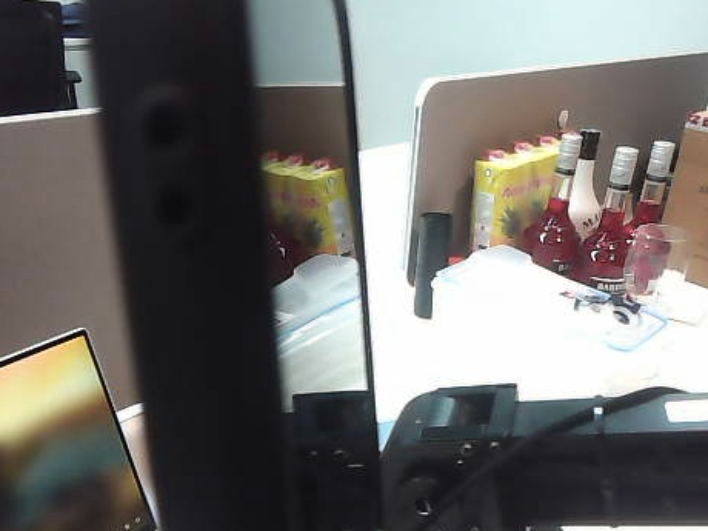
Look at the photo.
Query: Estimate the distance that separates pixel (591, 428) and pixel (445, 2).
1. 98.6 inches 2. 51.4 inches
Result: 1
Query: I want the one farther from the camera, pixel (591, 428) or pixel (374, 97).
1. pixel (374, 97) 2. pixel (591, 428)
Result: 1
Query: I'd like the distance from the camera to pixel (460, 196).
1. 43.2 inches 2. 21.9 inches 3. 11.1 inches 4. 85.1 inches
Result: 1
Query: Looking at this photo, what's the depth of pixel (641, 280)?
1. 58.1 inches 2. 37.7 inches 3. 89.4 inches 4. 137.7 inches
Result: 2
